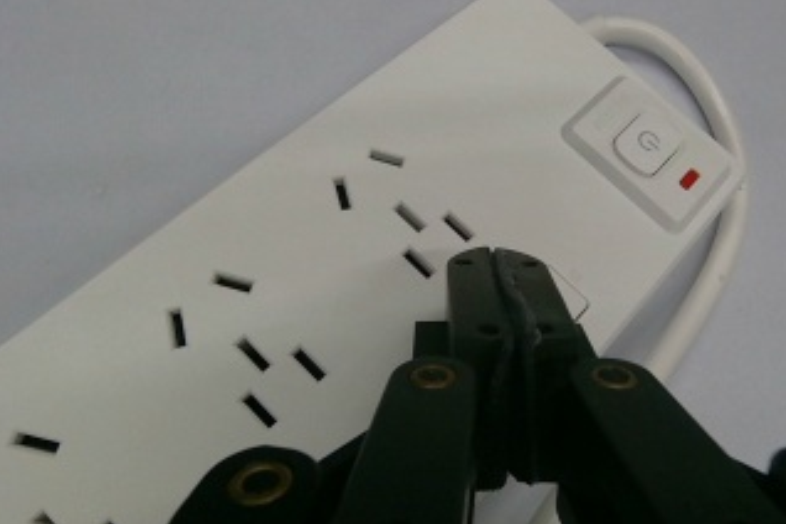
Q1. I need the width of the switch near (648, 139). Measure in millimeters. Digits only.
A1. 12

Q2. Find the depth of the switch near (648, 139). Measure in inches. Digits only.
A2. 5.3

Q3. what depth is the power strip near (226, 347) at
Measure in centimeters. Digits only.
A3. 10.6

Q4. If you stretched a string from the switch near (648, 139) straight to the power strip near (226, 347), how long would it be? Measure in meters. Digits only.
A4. 0.109

